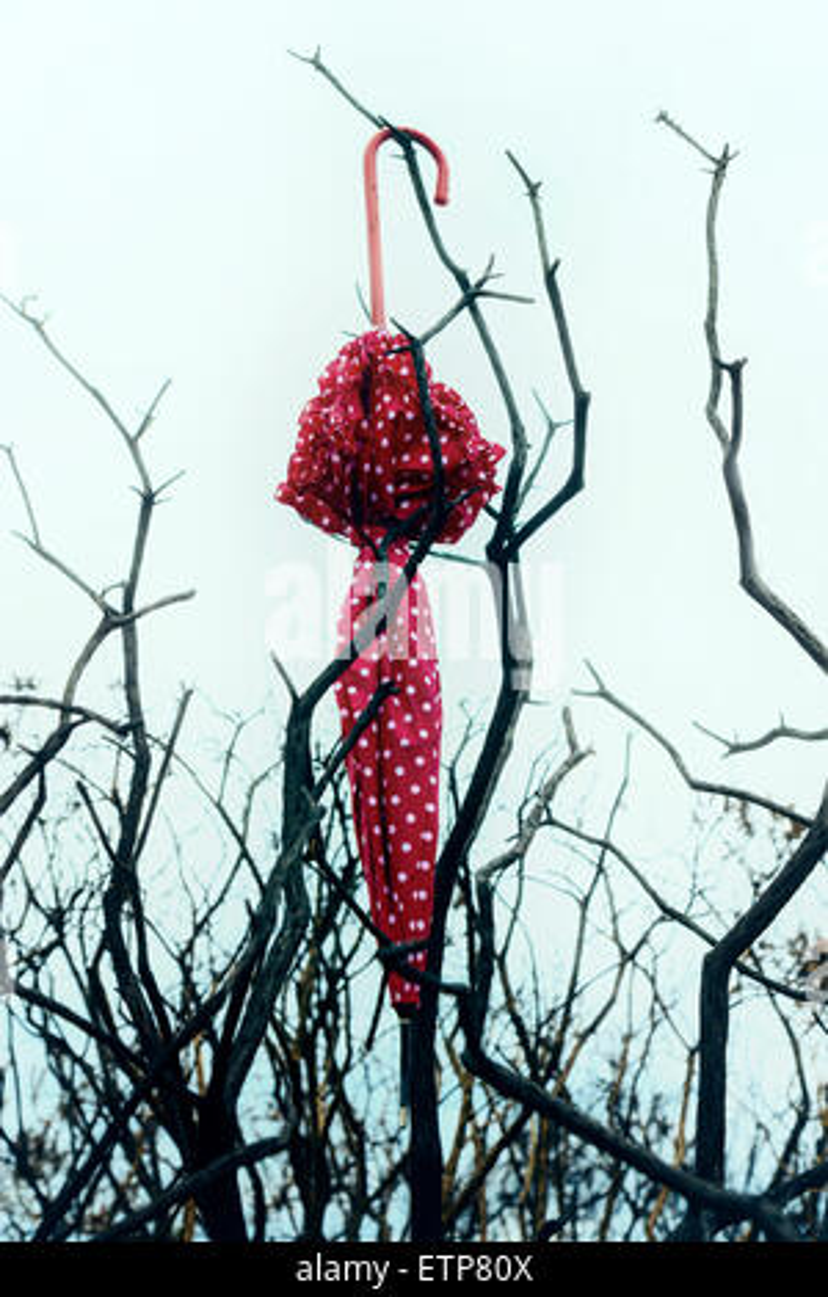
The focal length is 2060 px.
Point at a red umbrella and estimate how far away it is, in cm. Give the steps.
Location: (385, 520)
Endpoints: (385, 131), (401, 1008)
Apparent size = sqrt((401 - 385)^2 + (1008 - 131)^2) = 877 px
Physical size: about 78.1 cm
Depth = focal length * physical size / apparent size = 2060 * 78.1 / 877 = 183.5 cm
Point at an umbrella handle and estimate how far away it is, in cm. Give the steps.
Location: (373, 213)
Endpoints: (371, 318), (409, 128)
Apparent size = sqrt((409 - 371)^2 + (318 - 128)^2) = 194 px
Physical size: about 17.7 cm
Depth = focal length * physical size / apparent size = 2060 * 17.7 / 194 = 187.9 cm
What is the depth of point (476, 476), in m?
1.84
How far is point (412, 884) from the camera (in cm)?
180.0
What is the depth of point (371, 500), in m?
1.84
